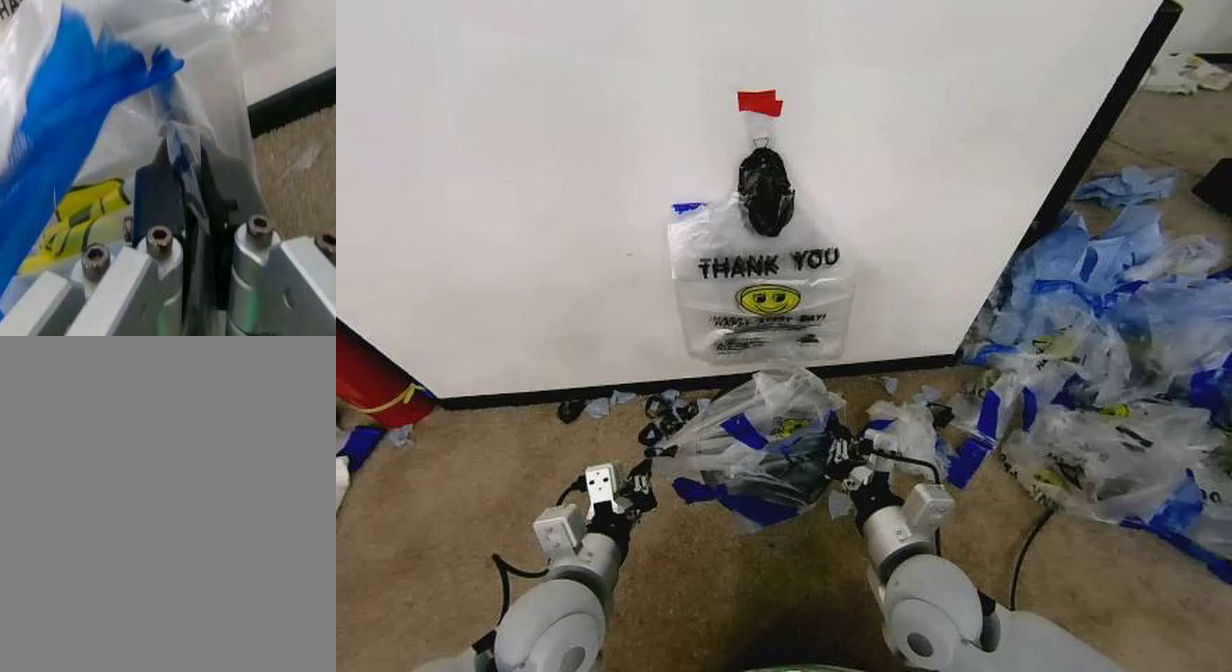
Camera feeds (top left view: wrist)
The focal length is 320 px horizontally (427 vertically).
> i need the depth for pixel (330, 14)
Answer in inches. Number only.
16.3
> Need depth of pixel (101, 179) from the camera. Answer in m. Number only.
0.155
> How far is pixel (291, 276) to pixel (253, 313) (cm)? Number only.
2.0
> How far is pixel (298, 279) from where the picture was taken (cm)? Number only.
7.3
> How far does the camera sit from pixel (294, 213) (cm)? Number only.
44.8
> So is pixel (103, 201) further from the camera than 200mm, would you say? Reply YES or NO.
NO
